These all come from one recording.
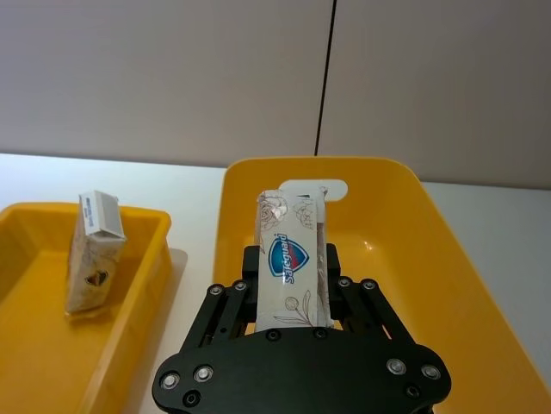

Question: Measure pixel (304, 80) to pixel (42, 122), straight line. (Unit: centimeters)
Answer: About 39.6 centimetres apart.

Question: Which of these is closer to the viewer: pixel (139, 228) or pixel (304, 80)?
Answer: Going with pixel (139, 228).

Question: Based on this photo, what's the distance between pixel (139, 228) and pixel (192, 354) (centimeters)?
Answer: Just about 28.3 centimetres.

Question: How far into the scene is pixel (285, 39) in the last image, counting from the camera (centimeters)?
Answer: About 40.9 centimetres.

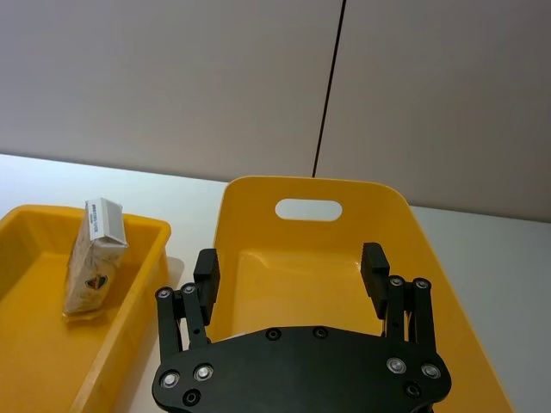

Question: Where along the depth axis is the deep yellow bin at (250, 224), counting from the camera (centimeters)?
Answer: Approximately 41.7 centimetres.

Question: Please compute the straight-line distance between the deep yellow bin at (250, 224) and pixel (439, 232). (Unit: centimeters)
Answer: Roughly 29.9 centimetres in a straight line.

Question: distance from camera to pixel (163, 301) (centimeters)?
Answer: Roughly 14.6 centimetres.

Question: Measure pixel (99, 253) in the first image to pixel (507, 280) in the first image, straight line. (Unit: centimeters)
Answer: About 45.2 centimetres, straight-line.

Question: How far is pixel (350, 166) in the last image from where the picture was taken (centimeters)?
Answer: Approximately 52.4 centimetres.

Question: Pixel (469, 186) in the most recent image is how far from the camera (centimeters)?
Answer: 52.0 centimetres or so.

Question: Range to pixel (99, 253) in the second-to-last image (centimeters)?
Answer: The depth is 29.7 centimetres.

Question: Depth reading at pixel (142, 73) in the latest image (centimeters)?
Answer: Approximately 45.8 centimetres.

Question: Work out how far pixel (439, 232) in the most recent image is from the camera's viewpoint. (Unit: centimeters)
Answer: 51.7 centimetres or so.

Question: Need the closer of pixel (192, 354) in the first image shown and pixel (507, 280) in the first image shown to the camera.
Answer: Pixel (192, 354) in the first image shown is nearer.

